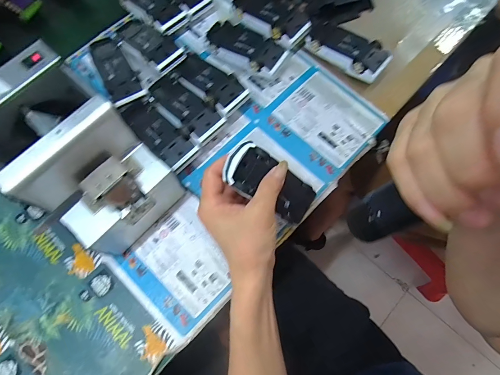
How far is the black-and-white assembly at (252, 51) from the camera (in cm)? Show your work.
Edge pixels: (208, 31), (280, 65)
Real size: about 12.4 cm
Size in pixels = sqrt((280 - 208)^2 + (65 - 31)^2) = 80 px
Focal length: about 280 px
Distance from the camera = focal length * real size / size in pixels = 280 * 12.4 / 80 = 43.4 cm
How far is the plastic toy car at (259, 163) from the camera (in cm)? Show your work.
Edge pixels: (228, 155), (306, 212)
Real size: about 11.2 cm
Size in pixels = sqrt((306 - 228)^2 + (212 - 155)^2) = 97 px
Distance from the camera = focal length * real size / size in pixels = 280 * 11.2 / 97 = 32.3 cm
